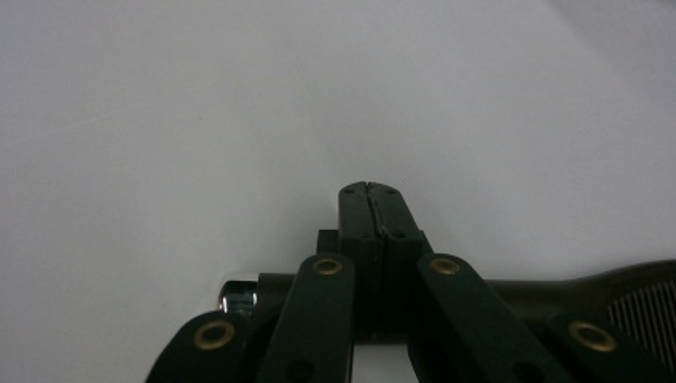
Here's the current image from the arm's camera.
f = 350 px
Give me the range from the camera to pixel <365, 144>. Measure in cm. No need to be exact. about 13 cm
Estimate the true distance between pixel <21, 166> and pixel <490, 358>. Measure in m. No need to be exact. about 0.15 m
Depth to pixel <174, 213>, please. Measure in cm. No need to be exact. about 11 cm
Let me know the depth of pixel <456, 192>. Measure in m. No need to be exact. about 0.13 m
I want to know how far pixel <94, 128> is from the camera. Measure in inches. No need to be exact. about 5 in
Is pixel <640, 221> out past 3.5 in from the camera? yes
